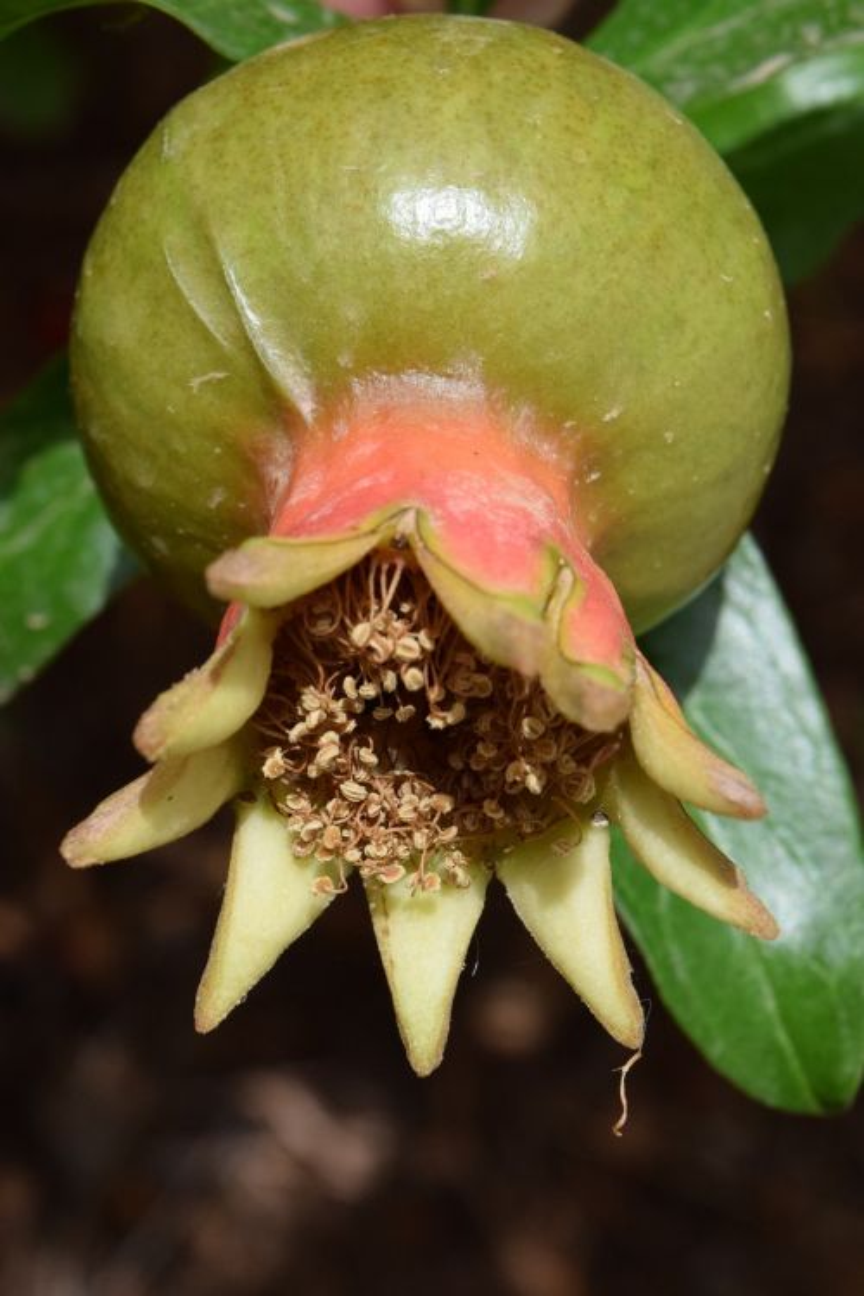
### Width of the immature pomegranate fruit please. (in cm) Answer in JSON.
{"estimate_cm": 4.4}

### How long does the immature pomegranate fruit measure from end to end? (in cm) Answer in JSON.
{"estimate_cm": 6.9}

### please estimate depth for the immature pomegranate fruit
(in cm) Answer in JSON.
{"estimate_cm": 18.0}

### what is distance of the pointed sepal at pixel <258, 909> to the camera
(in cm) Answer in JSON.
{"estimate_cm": 18.9}

